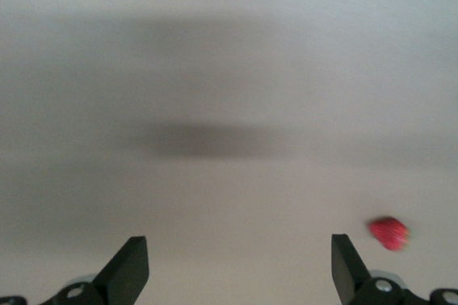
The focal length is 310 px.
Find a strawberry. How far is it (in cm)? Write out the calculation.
Location: (388, 229)
Opposite edges: (380, 241), (400, 222)
Size in the image = sqrt((400 - 380)^2 + (241 - 222)^2) = 28 px
True size: about 2.8 cm
Depth = focal length * true size / size in the image = 310 * 2.8 / 28 = 31.0 cm
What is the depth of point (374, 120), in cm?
29.4
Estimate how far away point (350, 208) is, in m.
0.330
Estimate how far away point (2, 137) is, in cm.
30.7
